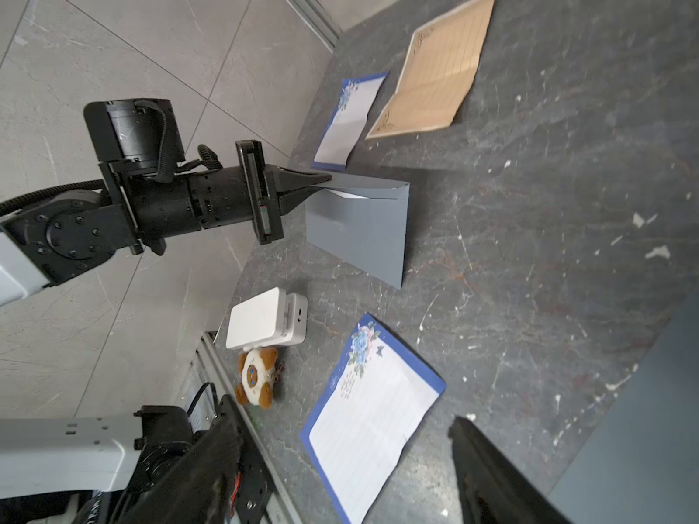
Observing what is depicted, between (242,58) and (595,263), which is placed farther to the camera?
(242,58)

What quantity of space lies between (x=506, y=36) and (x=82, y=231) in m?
0.456

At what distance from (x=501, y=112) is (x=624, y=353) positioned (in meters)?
0.232

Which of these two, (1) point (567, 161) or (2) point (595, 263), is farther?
(1) point (567, 161)

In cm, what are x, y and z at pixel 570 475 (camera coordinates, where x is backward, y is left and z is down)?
(-18.9, -14.2, 12.8)

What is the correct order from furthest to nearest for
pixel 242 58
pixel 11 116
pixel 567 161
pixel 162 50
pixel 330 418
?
pixel 242 58, pixel 162 50, pixel 11 116, pixel 330 418, pixel 567 161

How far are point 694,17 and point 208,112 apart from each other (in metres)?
0.668

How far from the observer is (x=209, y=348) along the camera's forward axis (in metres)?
0.638

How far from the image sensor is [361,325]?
34.9cm

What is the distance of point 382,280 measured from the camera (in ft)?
1.152

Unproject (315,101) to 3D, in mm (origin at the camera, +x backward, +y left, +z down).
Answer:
(-638, 75, -325)

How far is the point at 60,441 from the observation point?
30.5cm

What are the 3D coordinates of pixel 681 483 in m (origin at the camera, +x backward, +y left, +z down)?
(-0.159, -0.179, 0.111)

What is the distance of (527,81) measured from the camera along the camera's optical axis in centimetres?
29.5

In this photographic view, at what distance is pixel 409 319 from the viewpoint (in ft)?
1.013

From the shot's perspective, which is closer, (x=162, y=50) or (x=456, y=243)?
(x=456, y=243)

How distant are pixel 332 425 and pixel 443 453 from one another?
13.7 centimetres

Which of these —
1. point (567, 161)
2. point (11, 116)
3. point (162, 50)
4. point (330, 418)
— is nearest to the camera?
point (567, 161)

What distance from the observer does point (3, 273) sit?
21.7cm

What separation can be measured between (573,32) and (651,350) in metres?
0.272

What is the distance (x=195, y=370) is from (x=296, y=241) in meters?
0.374

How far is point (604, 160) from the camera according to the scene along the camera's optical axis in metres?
0.229

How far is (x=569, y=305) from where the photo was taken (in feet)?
0.710
